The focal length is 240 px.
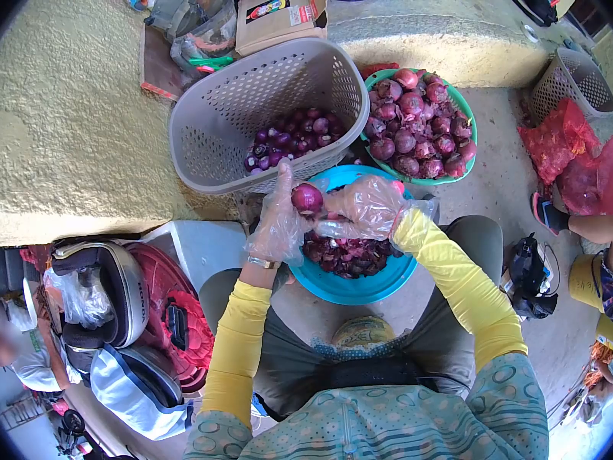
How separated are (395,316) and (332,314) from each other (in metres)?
0.23

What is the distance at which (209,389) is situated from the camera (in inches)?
10.98

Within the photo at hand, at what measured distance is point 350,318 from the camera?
0.83 m

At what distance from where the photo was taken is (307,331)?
0.84 m

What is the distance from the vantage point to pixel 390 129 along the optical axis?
493mm

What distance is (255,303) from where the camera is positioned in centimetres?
32.8

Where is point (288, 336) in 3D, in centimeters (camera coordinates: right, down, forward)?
(-3.4, 20.0, 41.4)

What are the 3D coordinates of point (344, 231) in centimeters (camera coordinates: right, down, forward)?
(5.4, 0.3, 33.5)

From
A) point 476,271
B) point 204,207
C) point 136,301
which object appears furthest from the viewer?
point 204,207

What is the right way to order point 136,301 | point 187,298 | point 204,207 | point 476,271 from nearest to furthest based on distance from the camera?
point 476,271 → point 136,301 → point 187,298 → point 204,207

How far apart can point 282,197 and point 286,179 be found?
0.03 m

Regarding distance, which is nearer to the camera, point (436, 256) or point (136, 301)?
point (436, 256)

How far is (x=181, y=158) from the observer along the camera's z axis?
1.611ft

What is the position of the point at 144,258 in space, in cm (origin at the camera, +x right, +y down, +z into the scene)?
(-41.3, 7.3, 49.7)

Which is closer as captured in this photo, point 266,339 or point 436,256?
point 436,256

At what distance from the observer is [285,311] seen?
86.4 cm

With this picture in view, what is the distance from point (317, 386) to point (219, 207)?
0.60 meters

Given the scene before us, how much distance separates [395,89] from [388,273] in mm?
516

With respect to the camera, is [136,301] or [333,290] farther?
[333,290]

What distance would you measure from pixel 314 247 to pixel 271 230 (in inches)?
17.41

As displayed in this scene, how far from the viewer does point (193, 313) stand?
45.6cm

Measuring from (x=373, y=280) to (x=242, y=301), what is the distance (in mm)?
493

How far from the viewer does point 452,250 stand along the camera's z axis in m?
0.28
